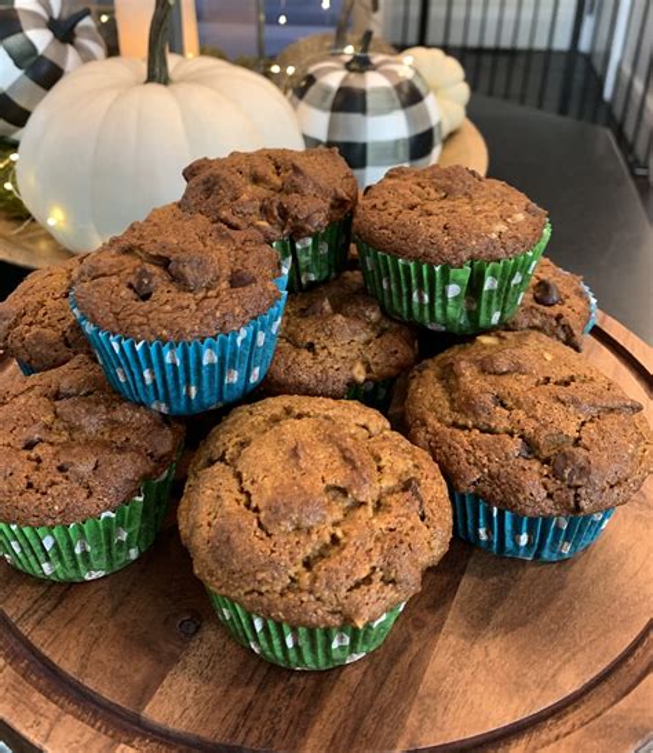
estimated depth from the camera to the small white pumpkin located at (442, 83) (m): 0.84
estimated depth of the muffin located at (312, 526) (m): 0.42
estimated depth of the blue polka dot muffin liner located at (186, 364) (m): 0.44
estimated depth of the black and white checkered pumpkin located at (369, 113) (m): 0.74
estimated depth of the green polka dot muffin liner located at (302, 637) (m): 0.42
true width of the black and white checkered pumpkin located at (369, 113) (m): 0.09
